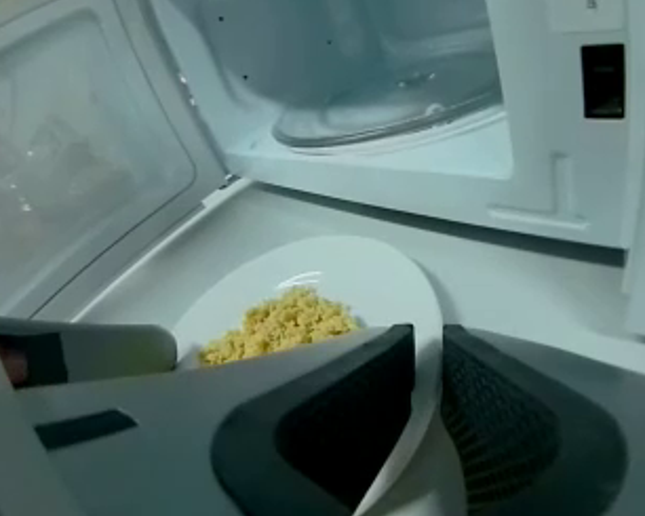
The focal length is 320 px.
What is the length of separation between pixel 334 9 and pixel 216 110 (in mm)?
211

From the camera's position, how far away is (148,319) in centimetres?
24.0

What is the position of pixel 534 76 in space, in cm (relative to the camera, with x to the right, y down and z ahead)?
(5.9, -5.0, 6.7)

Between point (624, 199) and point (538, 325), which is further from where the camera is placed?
point (538, 325)

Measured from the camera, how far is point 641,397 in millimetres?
48

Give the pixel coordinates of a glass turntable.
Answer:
(357, 123)

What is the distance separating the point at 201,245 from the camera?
29.1cm

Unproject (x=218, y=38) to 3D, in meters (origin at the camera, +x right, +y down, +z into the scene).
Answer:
(-0.118, -0.206, 0.279)

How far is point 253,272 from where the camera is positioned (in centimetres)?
19.2

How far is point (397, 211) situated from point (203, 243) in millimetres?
178

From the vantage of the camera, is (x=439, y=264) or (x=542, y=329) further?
(x=439, y=264)

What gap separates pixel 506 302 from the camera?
0.393ft

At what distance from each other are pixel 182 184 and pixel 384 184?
218 millimetres

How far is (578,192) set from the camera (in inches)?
3.26

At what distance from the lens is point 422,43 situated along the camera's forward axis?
331mm

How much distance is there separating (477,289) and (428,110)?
114mm

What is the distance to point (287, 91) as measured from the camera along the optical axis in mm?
334

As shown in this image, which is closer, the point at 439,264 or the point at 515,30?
the point at 515,30
